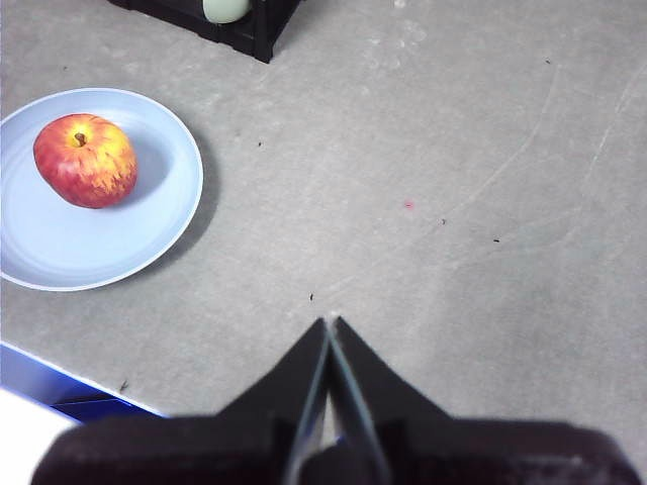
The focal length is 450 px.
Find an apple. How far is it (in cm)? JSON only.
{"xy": [84, 156], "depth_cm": 34.9}
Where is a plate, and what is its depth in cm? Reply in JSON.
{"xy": [62, 247], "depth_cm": 39.1}
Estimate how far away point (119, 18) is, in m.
0.493
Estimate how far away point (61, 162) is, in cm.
34.6
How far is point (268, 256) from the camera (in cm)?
40.7
